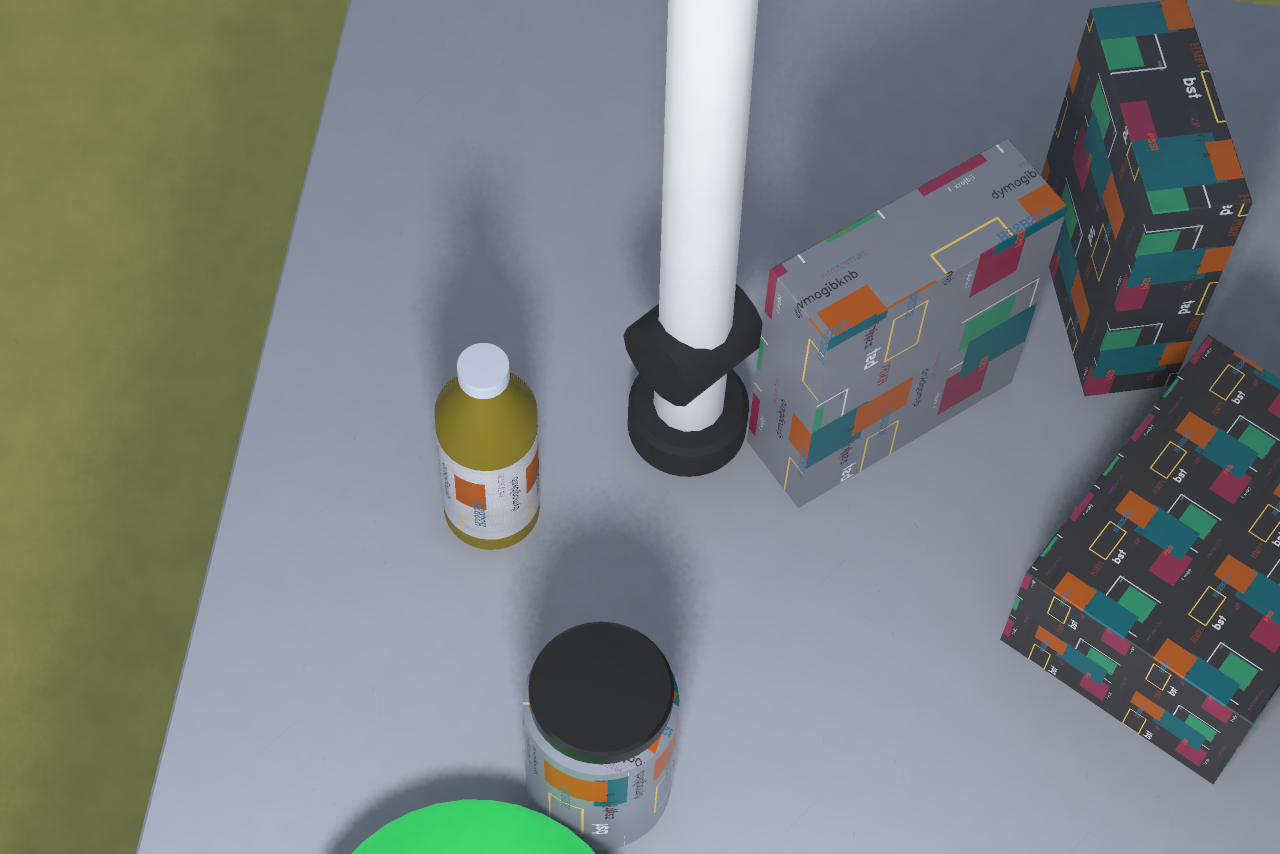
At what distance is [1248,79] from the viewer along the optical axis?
1.736m

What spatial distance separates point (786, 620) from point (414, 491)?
0.826 feet

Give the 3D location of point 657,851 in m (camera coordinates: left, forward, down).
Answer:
(-0.010, 1.450, 0.252)

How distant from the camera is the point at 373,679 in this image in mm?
1498

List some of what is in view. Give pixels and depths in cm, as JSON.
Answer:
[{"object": "bottle", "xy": [488, 451], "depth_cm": 143.1}]

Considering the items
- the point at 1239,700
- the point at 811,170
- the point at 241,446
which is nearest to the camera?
the point at 1239,700

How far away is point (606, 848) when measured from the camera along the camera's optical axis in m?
1.441

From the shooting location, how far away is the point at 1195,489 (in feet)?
4.804

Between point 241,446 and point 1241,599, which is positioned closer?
point 1241,599

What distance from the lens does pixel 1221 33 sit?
1.755m

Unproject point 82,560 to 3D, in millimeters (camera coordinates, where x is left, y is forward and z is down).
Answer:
(517, 2261, 124)

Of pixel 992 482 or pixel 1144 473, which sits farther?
pixel 992 482

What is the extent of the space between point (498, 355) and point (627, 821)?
279mm

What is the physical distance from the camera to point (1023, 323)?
1.537 m

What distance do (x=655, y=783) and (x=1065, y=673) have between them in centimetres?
28.1

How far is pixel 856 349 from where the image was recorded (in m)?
1.411

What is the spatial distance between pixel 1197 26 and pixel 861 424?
46.2cm

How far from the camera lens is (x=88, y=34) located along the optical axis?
8.373 ft
